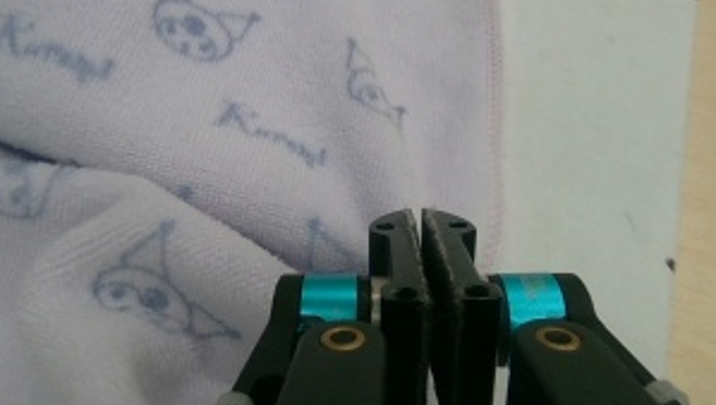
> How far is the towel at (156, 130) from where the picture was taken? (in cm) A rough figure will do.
12 cm or so.
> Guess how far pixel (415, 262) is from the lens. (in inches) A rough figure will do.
Depth: 3 in.
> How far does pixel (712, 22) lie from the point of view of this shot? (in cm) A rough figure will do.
Its depth is about 23 cm.
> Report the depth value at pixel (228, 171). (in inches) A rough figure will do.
Pixel (228, 171) sits about 5 in away.
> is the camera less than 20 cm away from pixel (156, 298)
Yes
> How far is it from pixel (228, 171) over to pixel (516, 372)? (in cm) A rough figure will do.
My estimate is 8 cm.
